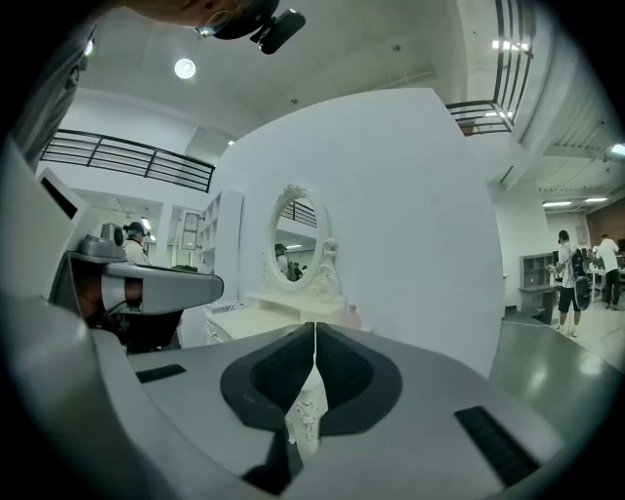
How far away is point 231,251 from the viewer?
1.451m

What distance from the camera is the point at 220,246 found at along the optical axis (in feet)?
4.439

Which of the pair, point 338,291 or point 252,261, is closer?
point 338,291

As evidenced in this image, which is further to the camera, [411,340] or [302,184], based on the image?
[302,184]

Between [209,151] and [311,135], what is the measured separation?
4.765m

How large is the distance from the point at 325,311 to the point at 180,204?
3981 mm

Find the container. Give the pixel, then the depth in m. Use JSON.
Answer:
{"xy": [352, 313], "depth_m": 0.638}

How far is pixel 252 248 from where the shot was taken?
133.7cm

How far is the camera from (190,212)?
195.4cm

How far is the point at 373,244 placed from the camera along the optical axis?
25.55 inches

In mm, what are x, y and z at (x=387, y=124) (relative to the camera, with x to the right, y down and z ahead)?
(411, -711, 633)

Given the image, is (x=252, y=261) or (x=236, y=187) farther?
(x=236, y=187)

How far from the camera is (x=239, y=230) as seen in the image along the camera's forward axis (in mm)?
1562

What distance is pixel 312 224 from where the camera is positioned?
90.6cm

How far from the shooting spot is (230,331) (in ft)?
1.854

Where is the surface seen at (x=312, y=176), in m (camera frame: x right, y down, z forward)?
(-0.010, -0.504, 0.942)

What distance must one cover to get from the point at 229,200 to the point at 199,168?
3.576 meters

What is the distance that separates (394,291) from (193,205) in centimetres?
423.4
